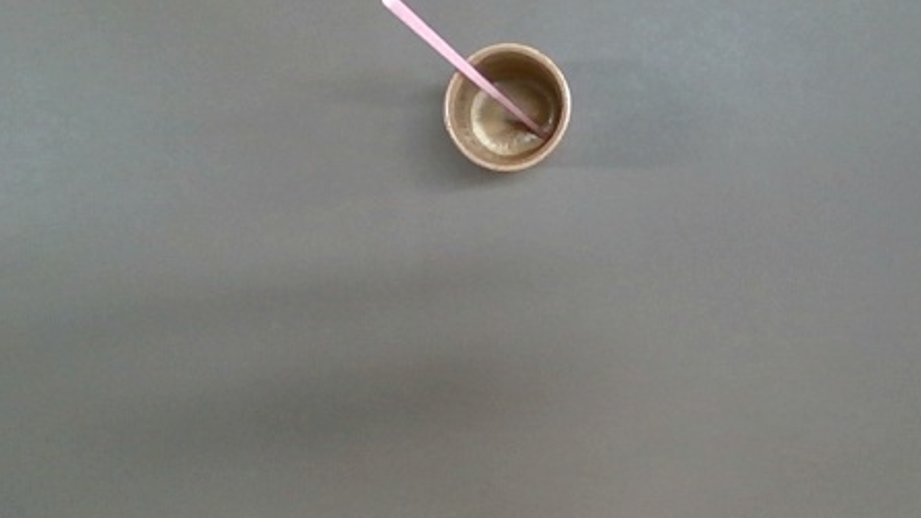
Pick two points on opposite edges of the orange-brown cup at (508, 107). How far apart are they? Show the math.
True size ≈ 8.8 cm
Edges: (463, 153), (552, 64)
Size in the image = sqrt((552 - 463)^2 + (153 - 64)^2) = 126 px
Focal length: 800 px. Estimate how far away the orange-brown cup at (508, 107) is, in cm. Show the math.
Distance from the camera = focal length * true size / size in the image = 800 * 8.8 / 126 = 55.9 cm
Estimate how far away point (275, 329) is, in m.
0.657
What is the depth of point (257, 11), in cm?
62.0
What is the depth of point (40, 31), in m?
0.625
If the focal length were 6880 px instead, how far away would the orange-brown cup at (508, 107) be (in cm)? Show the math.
Distance from the camera = focal length * true size / size in the image = 6880 * 8.8 / 126 = 480.5 cm
